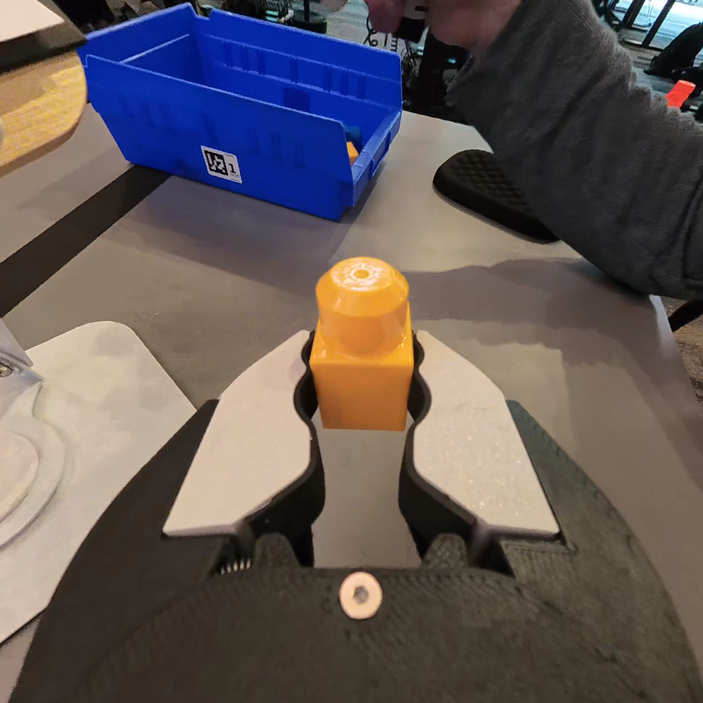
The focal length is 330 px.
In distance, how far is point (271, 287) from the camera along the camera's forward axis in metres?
0.316

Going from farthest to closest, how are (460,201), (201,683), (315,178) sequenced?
(460,201)
(315,178)
(201,683)

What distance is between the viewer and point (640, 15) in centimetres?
436.8

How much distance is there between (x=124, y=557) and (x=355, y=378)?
0.219 feet

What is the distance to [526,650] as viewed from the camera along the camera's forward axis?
4.2 cm

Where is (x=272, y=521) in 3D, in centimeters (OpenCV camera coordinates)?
(-1.5, 3.4, 6.5)

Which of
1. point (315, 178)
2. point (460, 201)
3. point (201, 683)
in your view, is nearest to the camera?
point (201, 683)

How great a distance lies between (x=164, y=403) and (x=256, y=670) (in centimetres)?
23.1

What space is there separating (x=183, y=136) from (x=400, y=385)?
1.269 ft

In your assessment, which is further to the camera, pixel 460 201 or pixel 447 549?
pixel 460 201

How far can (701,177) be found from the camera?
0.886ft

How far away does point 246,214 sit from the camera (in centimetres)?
37.5

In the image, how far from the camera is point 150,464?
0.242 ft

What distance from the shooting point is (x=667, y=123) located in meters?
0.264

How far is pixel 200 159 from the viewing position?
37.1 cm

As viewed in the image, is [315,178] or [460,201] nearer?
[315,178]

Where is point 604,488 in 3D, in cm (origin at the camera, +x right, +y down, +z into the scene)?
(18.2, 9.8, 22.9)

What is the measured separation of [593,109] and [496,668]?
1.192ft

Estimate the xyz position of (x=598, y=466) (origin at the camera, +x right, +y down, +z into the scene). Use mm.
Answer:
(184, 86, 239)

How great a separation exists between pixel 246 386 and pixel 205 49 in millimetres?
577

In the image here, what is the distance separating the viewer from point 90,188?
0.377m

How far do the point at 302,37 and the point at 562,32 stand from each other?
0.318 meters
